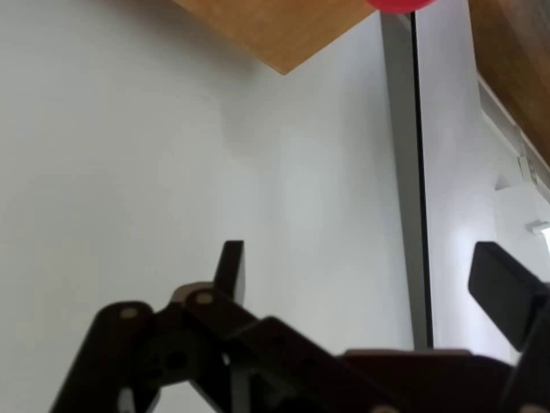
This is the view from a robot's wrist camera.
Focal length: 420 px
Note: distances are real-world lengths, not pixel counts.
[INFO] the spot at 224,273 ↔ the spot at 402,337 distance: 615 millimeters
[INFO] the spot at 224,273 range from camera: 130 millimeters
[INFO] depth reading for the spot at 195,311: 109 millimeters
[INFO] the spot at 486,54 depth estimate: 1463 millimeters
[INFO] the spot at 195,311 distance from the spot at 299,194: 442 millimeters
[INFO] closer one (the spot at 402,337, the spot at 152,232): the spot at 152,232
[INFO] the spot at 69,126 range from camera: 343 millimeters
